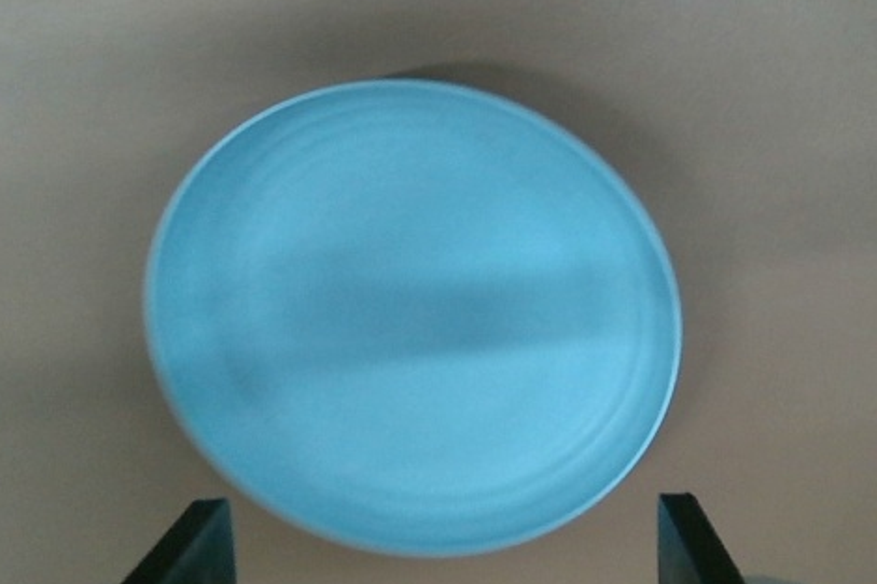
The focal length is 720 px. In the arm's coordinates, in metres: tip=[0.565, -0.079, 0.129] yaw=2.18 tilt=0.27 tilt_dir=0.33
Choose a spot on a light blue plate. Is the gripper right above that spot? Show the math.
Light blue plate: at (413, 314)
Spot straight below the gripper: (489, 274)
Gap right in the picture: about -0.031 m
Gap up in the picture: about -0.018 m
Picture right, in the arm's axes = (cos(yaw), sin(yaw)) = (cos(2.18), sin(2.18)) = (-0.572, 0.820)
Picture up, in the arm's axes = (-sin(yaw), cos(yaw)) = (-0.820, -0.572)
Move = gap right * picture right + gap up * picture up = -0.031 * (-0.572, 0.820) + (-0.018) * (-0.820, -0.572) = (0.032, -0.015) m
Goal = tip + move = (0.565, -0.079) + (0.032, -0.015) = (0.597, -0.094) m
Distance to move = sqrt(0.032^2 + (-0.015)^2) = 0.035 m
Lined up (within 0.02 m)? 0.035 >= 0.02, so no
